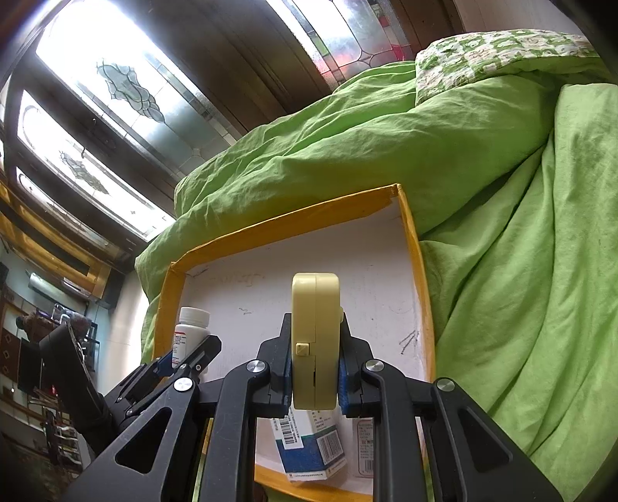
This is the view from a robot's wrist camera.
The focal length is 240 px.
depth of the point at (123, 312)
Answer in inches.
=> 68.7 in
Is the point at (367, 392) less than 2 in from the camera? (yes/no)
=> No
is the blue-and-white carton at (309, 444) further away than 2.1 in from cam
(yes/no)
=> Yes
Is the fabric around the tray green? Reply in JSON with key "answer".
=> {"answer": "yes"}
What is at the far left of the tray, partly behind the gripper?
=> It is a white bottle with a white cap.
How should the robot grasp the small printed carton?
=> Grip it gently by its opposite sides so the thin cardboard isn't crushed.
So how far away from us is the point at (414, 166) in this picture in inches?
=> 6.6 in
